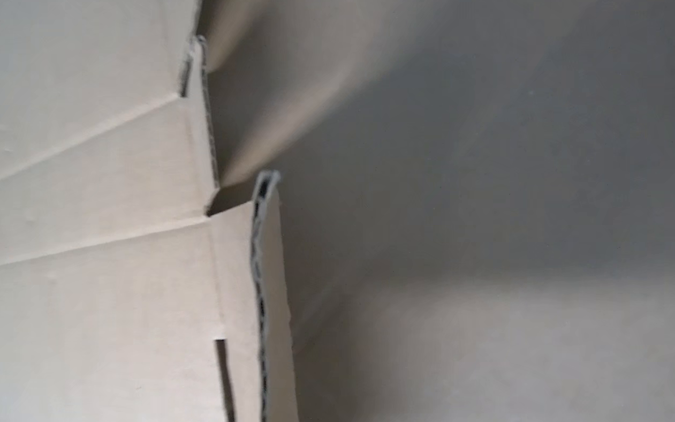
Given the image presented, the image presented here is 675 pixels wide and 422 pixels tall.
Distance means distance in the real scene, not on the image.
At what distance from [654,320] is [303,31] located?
15.2cm

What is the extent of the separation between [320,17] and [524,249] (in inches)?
4.32

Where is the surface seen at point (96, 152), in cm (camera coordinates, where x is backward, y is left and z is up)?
(-16.6, 11.8, 2.7)

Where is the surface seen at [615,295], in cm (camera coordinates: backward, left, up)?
(-13.1, -8.8, -2.7)

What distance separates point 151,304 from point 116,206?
0.156 ft

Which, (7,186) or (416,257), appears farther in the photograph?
(7,186)

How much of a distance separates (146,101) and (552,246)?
16.7cm

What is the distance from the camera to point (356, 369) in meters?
0.152

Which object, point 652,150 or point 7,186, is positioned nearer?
point 652,150

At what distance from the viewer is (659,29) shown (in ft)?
0.424

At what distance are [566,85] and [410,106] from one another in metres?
0.046

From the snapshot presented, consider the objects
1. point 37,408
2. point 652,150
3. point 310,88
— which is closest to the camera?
point 652,150

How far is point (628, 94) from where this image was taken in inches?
5.14

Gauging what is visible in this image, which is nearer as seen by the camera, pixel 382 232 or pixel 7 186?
pixel 382 232

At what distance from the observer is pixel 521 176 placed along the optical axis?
5.40 inches

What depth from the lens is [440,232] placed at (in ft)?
0.471

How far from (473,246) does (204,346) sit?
115mm

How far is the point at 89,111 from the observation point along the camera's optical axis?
16.7cm

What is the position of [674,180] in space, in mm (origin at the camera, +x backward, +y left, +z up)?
(-127, -98, 7)

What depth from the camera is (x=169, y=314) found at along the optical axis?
0.153 meters

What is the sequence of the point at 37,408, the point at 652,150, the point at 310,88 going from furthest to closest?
the point at 37,408, the point at 310,88, the point at 652,150

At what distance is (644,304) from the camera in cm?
12.8

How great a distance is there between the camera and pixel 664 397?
4.98 inches
